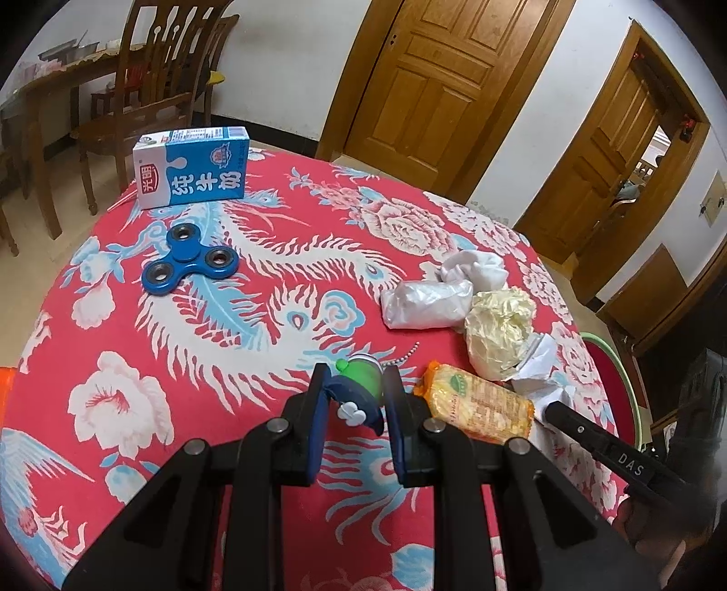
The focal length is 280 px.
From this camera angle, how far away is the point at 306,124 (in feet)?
4.837

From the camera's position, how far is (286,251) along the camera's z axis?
0.704ft

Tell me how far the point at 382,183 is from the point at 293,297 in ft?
0.785

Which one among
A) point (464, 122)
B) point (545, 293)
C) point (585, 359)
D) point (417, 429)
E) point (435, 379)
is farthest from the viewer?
point (464, 122)

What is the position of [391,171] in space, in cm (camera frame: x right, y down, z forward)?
(21.8, -89.7, 178.9)

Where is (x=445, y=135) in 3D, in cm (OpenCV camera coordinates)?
(53.9, -105.5, 149.9)

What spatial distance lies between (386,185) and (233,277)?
10.11 inches

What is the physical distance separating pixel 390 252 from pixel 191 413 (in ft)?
0.686

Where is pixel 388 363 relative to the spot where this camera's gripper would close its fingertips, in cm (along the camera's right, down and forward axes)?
(1.9, 0.6, 4.8)

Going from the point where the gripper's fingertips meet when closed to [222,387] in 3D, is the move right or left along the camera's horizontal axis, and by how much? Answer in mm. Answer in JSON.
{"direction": "left", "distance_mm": 75}

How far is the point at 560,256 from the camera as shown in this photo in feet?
6.425

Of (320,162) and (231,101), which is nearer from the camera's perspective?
(320,162)

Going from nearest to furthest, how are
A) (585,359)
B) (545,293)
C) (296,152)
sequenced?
1. (585,359)
2. (545,293)
3. (296,152)

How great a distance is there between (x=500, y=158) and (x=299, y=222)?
154.9 cm

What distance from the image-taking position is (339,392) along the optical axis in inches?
4.06

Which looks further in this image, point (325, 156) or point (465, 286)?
point (325, 156)

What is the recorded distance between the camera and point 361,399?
101mm

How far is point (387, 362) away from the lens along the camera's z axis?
17.9cm

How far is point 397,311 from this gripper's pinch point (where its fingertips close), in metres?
0.068

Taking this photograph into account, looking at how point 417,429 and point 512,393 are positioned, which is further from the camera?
point 512,393

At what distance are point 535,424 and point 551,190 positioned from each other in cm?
171.7

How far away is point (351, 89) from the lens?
4.399 ft

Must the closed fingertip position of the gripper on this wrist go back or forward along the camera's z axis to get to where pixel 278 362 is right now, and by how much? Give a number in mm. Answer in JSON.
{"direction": "forward", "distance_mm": 24}

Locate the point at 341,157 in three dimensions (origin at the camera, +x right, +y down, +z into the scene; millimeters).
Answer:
(-136, -997, 1771)

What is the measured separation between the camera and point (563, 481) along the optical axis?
0.146 feet

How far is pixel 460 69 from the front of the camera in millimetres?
1171

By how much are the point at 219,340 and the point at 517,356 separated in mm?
192
